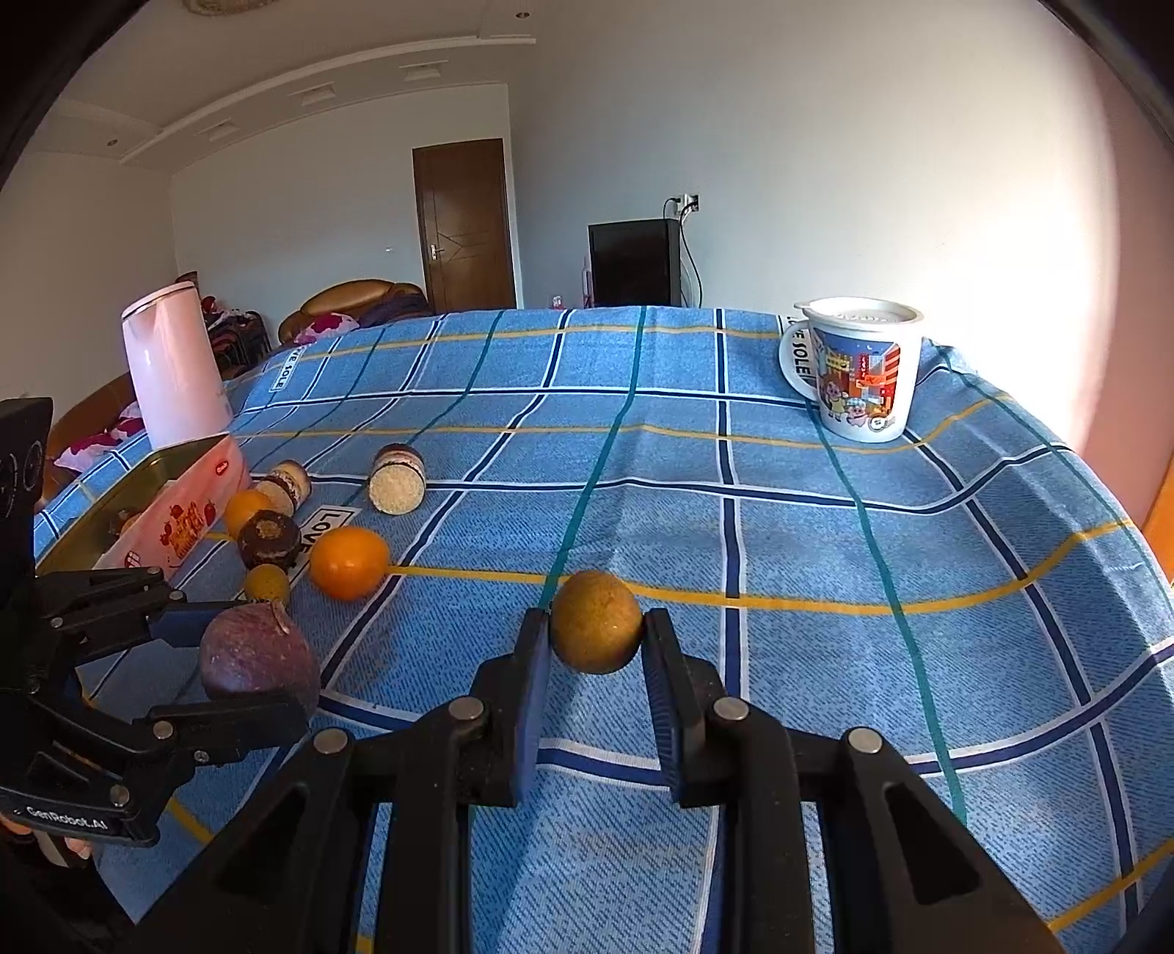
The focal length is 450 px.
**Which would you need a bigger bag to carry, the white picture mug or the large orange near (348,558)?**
the white picture mug

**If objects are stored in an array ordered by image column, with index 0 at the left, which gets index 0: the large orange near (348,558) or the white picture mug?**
the large orange

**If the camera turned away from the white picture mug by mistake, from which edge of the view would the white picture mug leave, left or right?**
right

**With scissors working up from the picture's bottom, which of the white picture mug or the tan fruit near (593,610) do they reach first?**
the tan fruit

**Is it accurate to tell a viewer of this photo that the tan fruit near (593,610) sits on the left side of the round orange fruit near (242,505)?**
no

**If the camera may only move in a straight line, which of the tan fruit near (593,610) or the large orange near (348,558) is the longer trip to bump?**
the large orange

